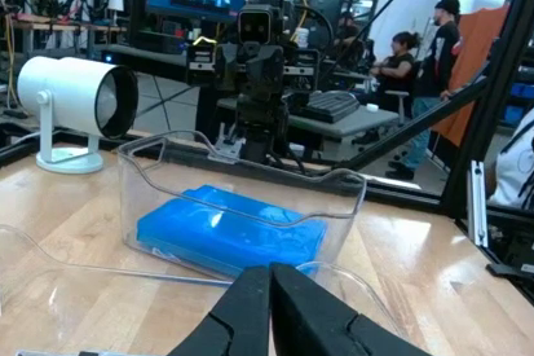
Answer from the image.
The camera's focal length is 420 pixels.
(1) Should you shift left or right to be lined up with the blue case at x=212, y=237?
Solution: Left.
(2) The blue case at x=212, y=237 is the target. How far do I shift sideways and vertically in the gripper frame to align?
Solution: 0.025m left, 0.134m down.
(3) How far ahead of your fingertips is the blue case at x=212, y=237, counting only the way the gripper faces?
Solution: 0.312m.
